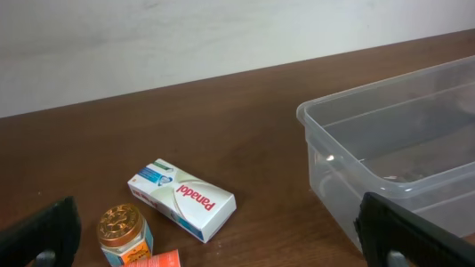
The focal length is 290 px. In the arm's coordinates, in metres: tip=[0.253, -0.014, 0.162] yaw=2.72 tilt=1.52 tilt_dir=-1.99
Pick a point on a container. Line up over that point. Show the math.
Container: pixel (124, 234)
Going straight down, the gripper lands: below the picture
Gap right in the picture ≈ -0.096 m
Gap up in the picture ≈ 0.091 m
Picture right, in the arm's axes = (cos(yaw), sin(yaw)) = (cos(2.72), sin(2.72)) = (-0.912, 0.409)
Picture up, in the arm's axes = (-sin(yaw), cos(yaw)) = (-0.409, -0.912)
Move = gap right × picture right + gap up × picture up = -0.096 × (-0.912, 0.409) + 0.091 × (-0.409, -0.912) = (0.050, -0.122) m
Goal = tip + move = (0.253, -0.014) + (0.050, -0.122) = (0.303, -0.136) m
Distance to move = √(0.050² + (-0.122)²) = 0.132 m
Lined up already (within 0.02 m)? 0.132 ≥ 0.02, so no
